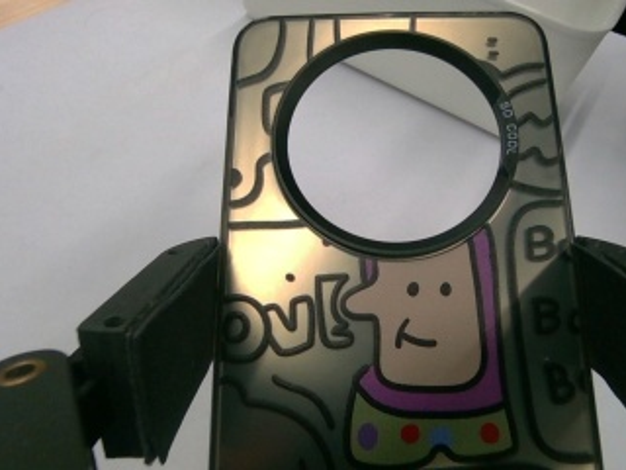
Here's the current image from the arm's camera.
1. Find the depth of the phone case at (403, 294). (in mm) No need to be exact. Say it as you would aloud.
Eighty-three millimetres.
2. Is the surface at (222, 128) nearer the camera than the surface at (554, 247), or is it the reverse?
The surface at (554, 247).
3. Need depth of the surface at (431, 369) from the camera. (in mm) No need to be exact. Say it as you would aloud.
Eighty millimetres.
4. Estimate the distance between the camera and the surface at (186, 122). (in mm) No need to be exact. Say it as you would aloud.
Two hundred ninety-nine millimetres.
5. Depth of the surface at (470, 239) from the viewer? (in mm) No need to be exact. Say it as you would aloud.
Eighty-four millimetres.
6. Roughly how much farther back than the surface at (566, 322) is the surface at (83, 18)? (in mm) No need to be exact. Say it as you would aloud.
Two hundred eighty-three millimetres.
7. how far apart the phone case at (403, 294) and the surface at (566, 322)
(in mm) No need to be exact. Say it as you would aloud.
Thirty-two millimetres.
